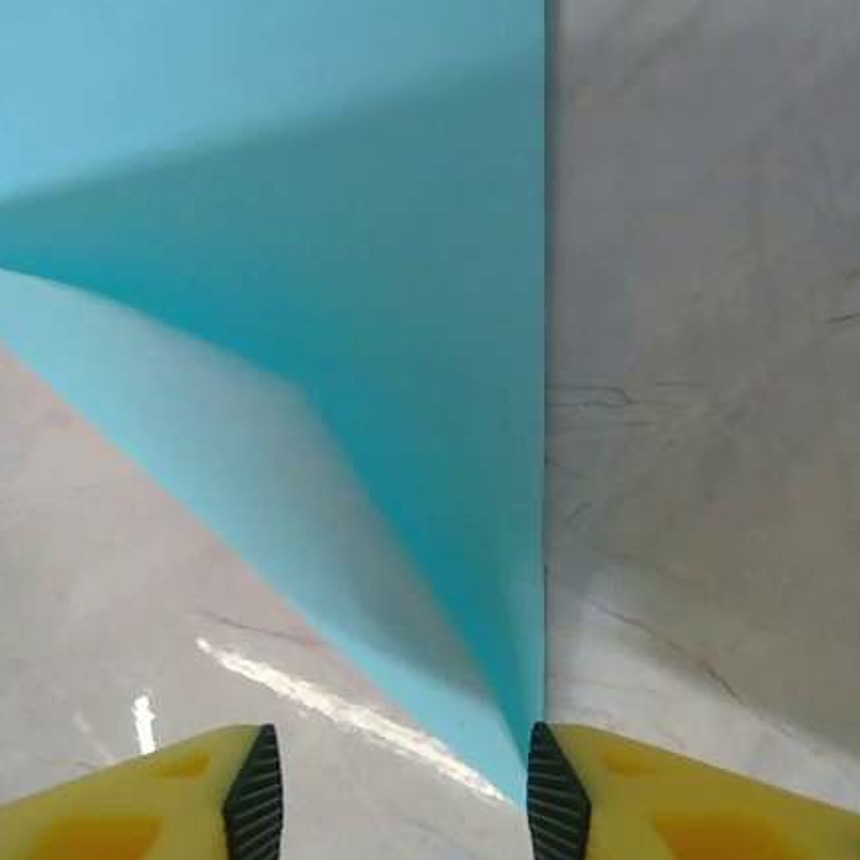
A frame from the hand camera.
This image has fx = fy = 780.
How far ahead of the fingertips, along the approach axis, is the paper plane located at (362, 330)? 40 mm
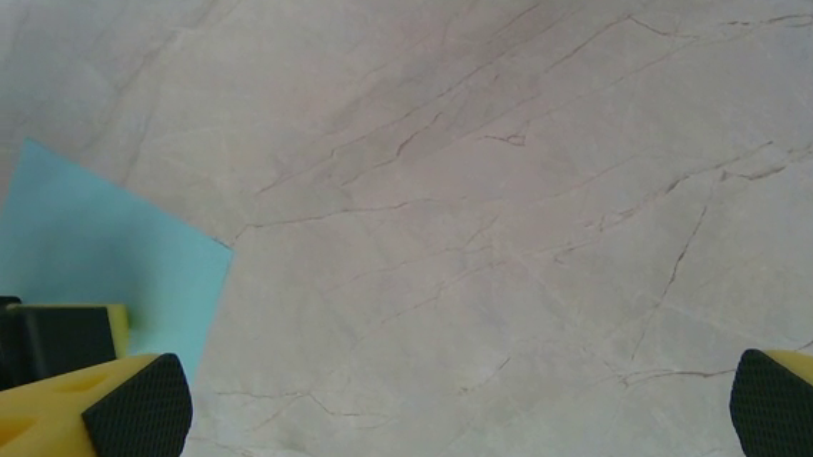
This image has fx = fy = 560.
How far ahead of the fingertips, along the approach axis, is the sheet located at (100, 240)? 204 mm
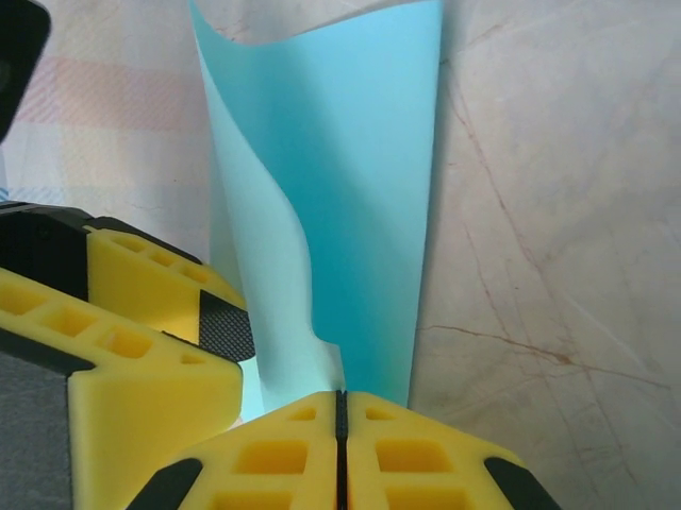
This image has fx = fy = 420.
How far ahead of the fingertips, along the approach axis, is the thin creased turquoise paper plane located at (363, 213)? 23 mm
